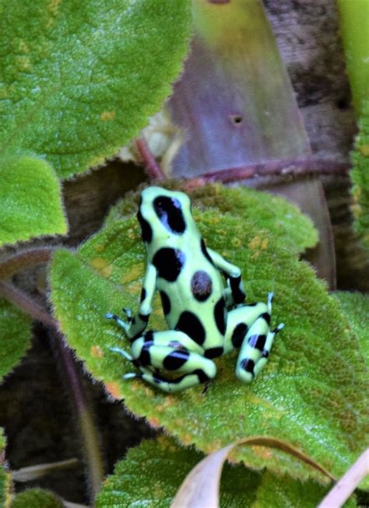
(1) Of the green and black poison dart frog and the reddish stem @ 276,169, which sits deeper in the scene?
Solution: The reddish stem
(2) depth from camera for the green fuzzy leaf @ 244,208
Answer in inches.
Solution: About 7.9 inches
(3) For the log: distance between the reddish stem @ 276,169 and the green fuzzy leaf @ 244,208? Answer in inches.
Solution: About 0.7 inches
